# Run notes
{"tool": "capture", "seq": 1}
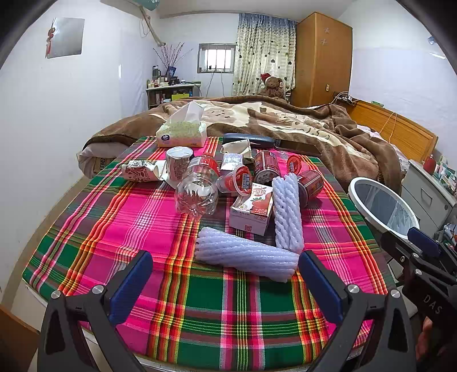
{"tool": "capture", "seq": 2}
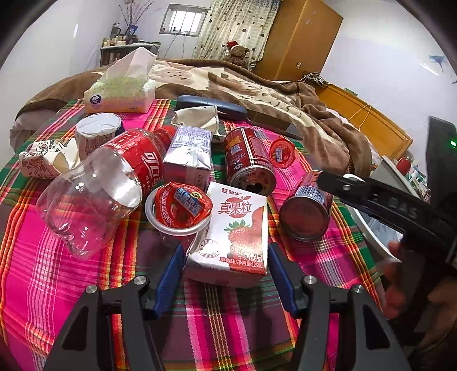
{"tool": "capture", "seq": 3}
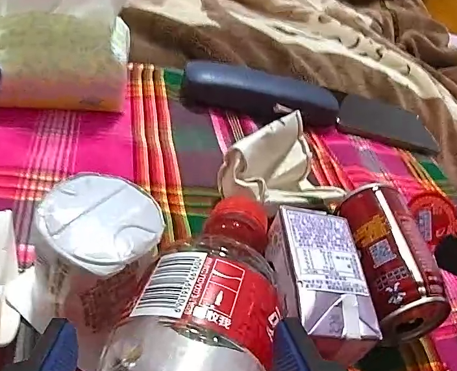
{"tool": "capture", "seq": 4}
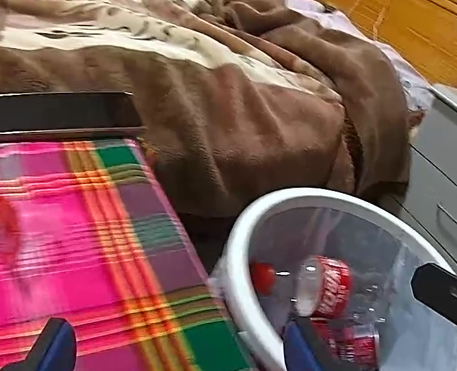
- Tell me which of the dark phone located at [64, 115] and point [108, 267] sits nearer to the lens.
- Point [108, 267].
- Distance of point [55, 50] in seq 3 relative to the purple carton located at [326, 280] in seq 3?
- 23 cm.
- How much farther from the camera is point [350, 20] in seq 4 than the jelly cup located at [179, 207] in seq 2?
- 125 cm.
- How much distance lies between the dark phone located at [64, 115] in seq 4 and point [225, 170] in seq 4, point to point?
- 34 cm.
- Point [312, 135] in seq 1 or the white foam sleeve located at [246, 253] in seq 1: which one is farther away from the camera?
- Point [312, 135] in seq 1.
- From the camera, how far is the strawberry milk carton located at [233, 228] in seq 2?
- 12 cm.
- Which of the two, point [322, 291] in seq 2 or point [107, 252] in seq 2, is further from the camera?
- Point [107, 252] in seq 2.
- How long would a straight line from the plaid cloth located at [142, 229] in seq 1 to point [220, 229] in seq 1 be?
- 11 cm.
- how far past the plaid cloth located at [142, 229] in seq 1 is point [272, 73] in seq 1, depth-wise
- 183 cm.
